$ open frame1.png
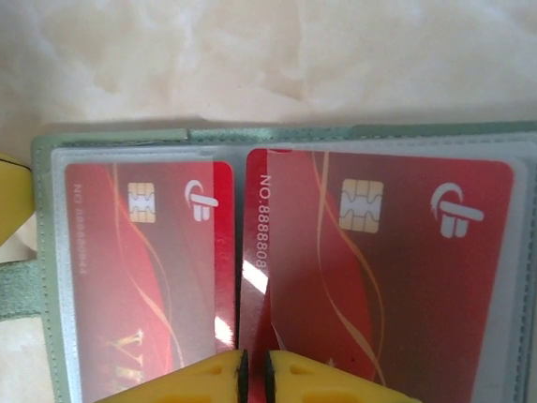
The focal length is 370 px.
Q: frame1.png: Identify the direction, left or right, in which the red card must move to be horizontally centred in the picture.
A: right
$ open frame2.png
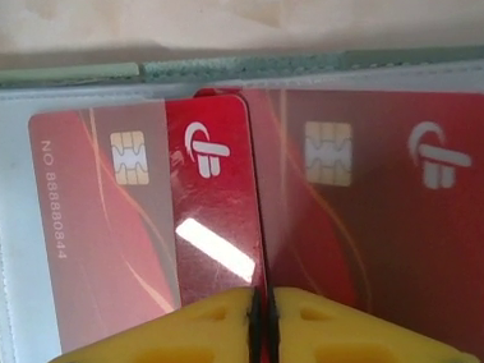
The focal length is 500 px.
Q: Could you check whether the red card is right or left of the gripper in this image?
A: right
